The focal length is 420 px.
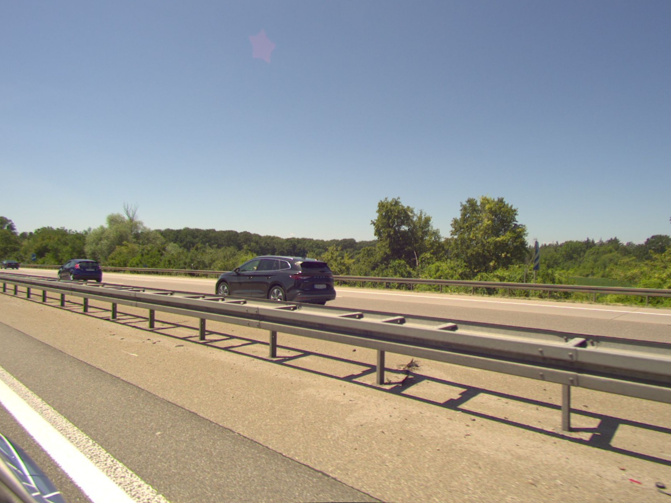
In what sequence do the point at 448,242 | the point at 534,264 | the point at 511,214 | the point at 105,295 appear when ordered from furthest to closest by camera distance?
the point at 448,242 > the point at 511,214 > the point at 534,264 > the point at 105,295

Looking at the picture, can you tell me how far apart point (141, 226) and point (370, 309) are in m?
75.6

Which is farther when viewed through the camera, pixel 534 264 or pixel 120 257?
pixel 120 257

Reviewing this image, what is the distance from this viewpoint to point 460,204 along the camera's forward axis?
29561 mm

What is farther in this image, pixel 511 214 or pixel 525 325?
pixel 511 214

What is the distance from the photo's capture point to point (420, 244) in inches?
1316

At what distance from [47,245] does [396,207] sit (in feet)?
244

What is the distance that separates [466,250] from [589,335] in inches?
773

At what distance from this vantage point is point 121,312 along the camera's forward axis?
11929 millimetres

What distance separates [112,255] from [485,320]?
236 ft

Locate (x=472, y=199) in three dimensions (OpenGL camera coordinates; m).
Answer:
(9.91, 3.63, -29.83)

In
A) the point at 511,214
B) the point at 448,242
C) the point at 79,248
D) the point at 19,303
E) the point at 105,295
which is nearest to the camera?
the point at 105,295

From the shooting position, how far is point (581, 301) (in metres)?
19.3

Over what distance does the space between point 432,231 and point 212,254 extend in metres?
25.3

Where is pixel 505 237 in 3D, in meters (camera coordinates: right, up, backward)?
(11.35, 0.92, -27.40)

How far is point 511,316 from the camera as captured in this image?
12.5 metres

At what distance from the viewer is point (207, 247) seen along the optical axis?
156 ft

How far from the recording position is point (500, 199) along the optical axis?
29.3 meters

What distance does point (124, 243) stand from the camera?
7163 cm

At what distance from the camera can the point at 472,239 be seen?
2809cm

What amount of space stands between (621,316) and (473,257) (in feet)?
51.5

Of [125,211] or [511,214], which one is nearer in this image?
[511,214]

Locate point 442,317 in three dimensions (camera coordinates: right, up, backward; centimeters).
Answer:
(302, -182, -1169)
